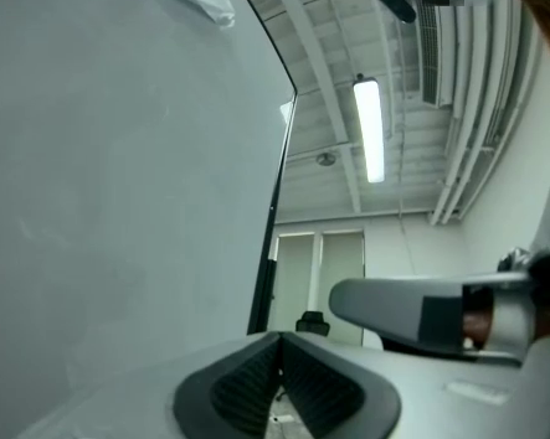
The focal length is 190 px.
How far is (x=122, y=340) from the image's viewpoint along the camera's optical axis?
0.308 feet

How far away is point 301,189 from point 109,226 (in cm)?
275.4

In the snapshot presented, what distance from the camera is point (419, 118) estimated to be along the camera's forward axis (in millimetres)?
1436

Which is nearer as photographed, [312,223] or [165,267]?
[165,267]

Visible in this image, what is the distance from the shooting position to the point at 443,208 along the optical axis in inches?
86.86

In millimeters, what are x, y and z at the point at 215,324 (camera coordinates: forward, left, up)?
(174, 64, -111)

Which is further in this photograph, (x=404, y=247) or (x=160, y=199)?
(x=404, y=247)

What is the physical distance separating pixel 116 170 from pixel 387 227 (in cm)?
319.2

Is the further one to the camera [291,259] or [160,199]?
[291,259]

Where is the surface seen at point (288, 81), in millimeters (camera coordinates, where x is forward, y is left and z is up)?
(491, -40, 405)

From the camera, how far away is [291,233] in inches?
133.63

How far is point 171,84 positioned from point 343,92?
1.730 m

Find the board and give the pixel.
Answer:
[55, 201]

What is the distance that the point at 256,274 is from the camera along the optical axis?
25.0cm

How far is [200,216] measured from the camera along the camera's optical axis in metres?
0.181

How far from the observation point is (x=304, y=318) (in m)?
2.315

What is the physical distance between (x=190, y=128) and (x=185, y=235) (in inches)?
4.38

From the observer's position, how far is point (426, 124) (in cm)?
146.0
